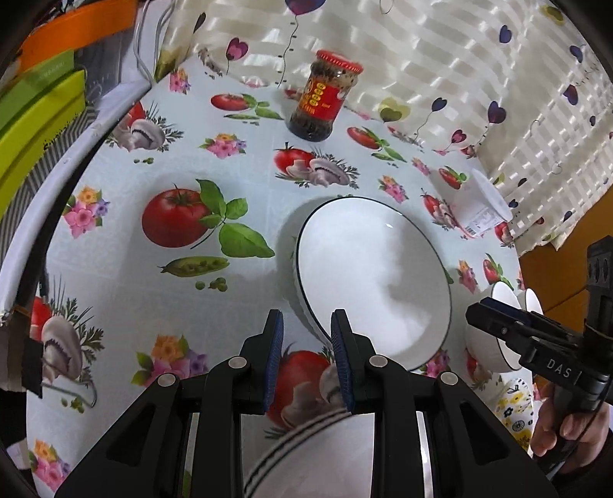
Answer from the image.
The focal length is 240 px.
Input: Between the spot at (444, 294) and the spot at (371, 191), what's the distance in millimeters?
Output: around 166 millimeters
Input: distance camera the spot at (379, 129)
Answer in millimeters.
Output: around 457 millimeters
Input: Has the spot at (254, 112) got more than 200 millimeters of space between it and the camera? Answer yes or no.
Output: yes
Input: Is the spot at (371, 191) more than 700 millimeters from where the picture was taken? Answer yes or no.
Output: no
Input: Camera-to-spot at (497, 311) range in millimeters?
Output: around 132 millimeters
